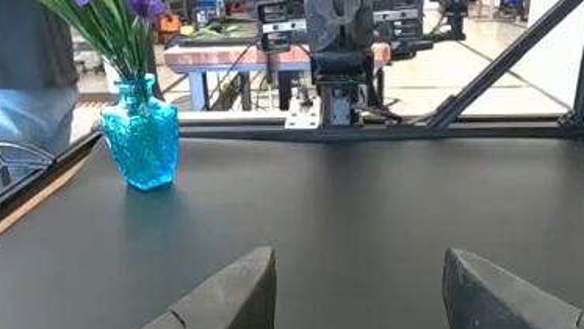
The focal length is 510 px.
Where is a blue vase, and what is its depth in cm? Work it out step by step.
Position in the image: (140, 118)
Endpoints: (108, 140), (177, 127)
Apparent size = √((177 − 108)² + (140 − 127)²) = 70 px
True size ≈ 8.1 cm
Distance = focal length × true size ÷ apparent size = 510 × 8.1 ÷ 70 = 59.0 cm
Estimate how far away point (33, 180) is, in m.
0.623
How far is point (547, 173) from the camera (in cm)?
63.9
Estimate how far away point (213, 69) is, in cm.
203.9
